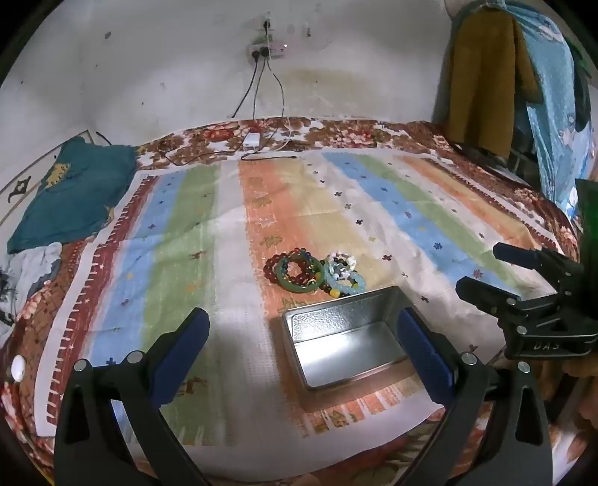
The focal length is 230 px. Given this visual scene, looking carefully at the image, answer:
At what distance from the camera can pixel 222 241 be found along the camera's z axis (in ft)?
1.35

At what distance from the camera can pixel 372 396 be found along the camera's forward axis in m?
0.20

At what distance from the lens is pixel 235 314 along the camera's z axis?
287 millimetres

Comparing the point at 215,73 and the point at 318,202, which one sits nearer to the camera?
the point at 318,202

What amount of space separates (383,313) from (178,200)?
541 millimetres

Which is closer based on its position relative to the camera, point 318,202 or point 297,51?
point 318,202

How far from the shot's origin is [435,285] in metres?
0.33

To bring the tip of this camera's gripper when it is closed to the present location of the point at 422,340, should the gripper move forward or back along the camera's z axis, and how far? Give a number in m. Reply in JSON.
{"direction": "back", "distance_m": 0.050}

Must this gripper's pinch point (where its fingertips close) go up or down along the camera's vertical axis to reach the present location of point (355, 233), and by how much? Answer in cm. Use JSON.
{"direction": "up", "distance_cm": 6.2}

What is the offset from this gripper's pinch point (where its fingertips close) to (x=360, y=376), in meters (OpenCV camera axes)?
(0.049, 0.074, 0.037)

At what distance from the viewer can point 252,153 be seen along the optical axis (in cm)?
81.3

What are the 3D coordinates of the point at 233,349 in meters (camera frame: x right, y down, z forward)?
(-0.084, 0.122, 0.246)

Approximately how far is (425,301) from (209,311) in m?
0.31

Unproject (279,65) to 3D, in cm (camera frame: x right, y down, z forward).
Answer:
(-11.2, -86.6, 83.9)

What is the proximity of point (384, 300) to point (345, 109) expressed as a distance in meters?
1.15

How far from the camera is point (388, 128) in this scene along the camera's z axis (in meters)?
1.07

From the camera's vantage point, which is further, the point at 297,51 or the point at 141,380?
the point at 297,51

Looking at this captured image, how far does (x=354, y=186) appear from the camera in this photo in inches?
23.23

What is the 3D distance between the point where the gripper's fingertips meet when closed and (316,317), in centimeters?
11.9

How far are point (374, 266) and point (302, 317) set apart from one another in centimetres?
19.1

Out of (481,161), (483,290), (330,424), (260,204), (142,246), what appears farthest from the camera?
(481,161)

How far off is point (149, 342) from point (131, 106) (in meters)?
1.14

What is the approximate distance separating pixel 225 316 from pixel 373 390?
0.672ft

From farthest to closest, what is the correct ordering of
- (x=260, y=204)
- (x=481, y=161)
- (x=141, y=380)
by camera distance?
(x=481, y=161) > (x=260, y=204) > (x=141, y=380)

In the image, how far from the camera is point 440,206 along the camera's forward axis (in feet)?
1.85

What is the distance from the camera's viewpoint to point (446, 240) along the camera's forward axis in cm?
43.7

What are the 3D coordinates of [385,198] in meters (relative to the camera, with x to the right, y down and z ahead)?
(0.210, -0.125, 0.555)
